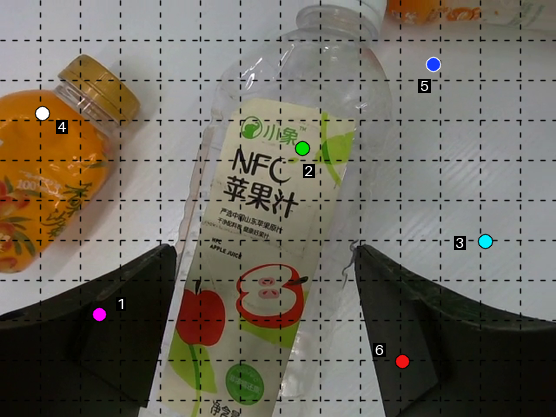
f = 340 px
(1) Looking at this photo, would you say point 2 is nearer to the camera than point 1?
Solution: No.
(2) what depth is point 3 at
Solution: 215 millimetres.
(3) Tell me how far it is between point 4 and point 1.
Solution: 128 millimetres.
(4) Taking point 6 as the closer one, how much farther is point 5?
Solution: 113 millimetres.
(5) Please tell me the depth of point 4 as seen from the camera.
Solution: 162 millimetres.
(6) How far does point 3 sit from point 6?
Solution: 155 millimetres.
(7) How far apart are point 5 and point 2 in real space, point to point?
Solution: 138 millimetres.
